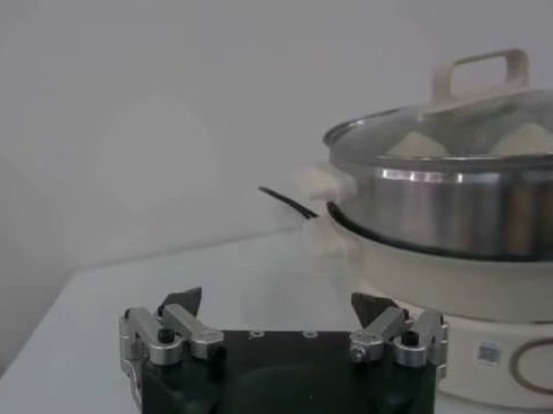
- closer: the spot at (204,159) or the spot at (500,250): The spot at (500,250).
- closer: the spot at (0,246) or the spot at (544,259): The spot at (544,259).
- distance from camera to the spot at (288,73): 63 centimeters.
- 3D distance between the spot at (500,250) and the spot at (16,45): 67 centimeters.
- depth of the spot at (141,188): 64 centimeters.
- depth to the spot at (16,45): 54 centimeters.
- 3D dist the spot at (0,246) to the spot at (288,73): 58 centimeters.
